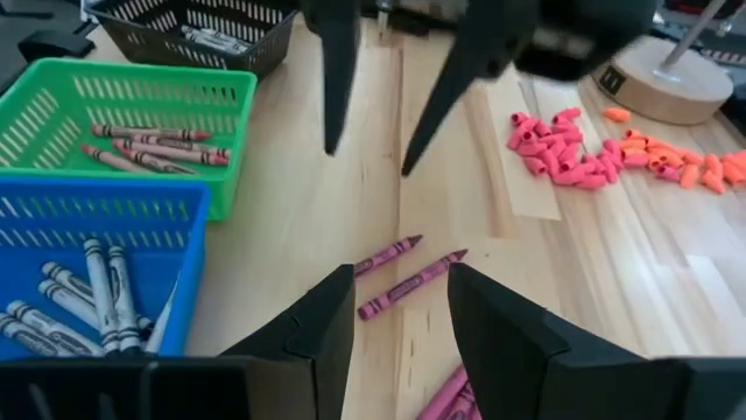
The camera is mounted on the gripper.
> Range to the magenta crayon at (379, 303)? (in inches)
9.4
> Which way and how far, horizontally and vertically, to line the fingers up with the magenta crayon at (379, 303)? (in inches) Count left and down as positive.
(+0.2, +3.3)
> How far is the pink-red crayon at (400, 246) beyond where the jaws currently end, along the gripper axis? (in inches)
5.8
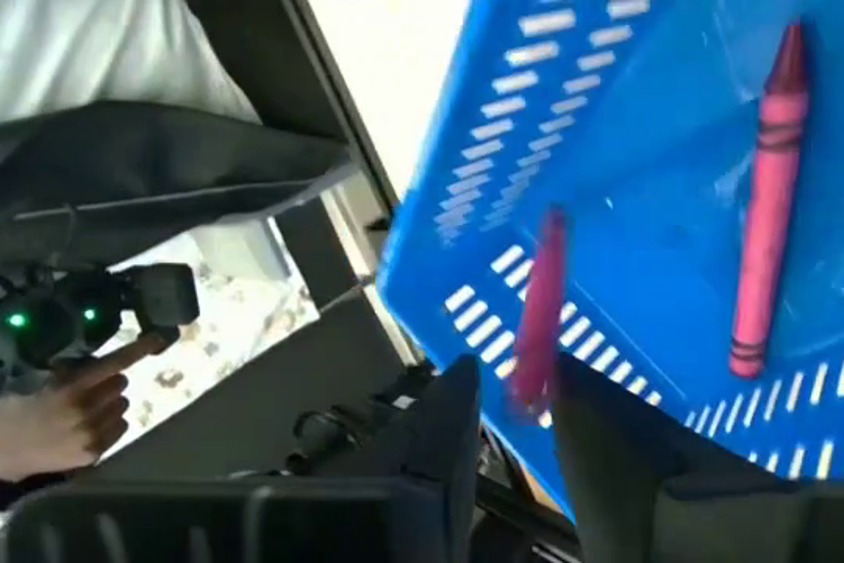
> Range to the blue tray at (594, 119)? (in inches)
5.5
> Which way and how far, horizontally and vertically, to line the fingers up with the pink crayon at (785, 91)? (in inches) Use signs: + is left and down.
(-2.0, -2.2)
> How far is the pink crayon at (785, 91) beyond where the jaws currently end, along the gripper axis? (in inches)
0.4
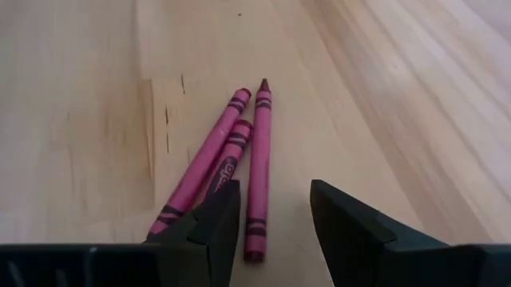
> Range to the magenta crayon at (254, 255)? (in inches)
3.9
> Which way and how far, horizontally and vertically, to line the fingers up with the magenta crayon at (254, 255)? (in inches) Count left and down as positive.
(+0.4, +0.7)
